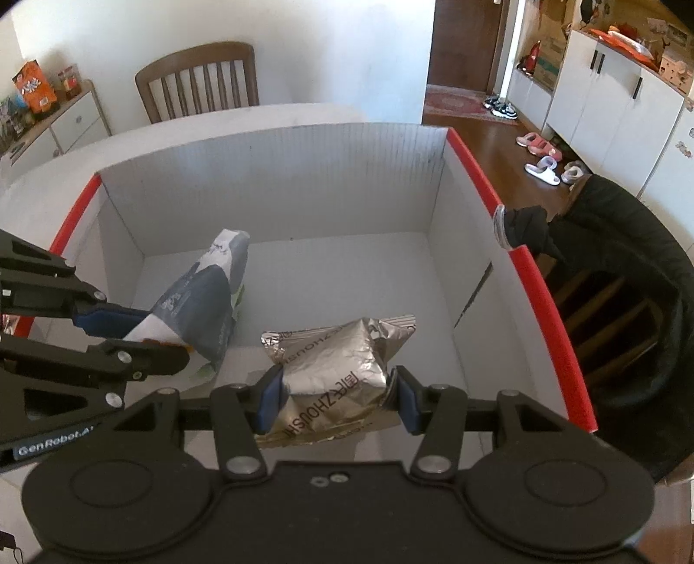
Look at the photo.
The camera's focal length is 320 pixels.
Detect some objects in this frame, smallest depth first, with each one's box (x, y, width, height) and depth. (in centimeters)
white cardboard box: [51, 123, 544, 341]; 27.1 cm
brown wooden chair: [536, 176, 127, 214]; 36.9 cm
brown wooden chair: [135, 42, 124, 82]; 79.4 cm
white cabinet: [69, 119, 39, 33]; 89.3 cm
white slipper: [561, 165, 24, 20]; 154.9 cm
white slipper: [525, 157, 35, 29]; 158.6 cm
pink slipper: [527, 139, 36, 23]; 170.4 cm
pink slipper: [516, 132, 26, 16]; 179.7 cm
white cabinet: [507, 69, 45, 62]; 183.4 cm
black sneaker: [491, 102, 26, 18]; 202.2 cm

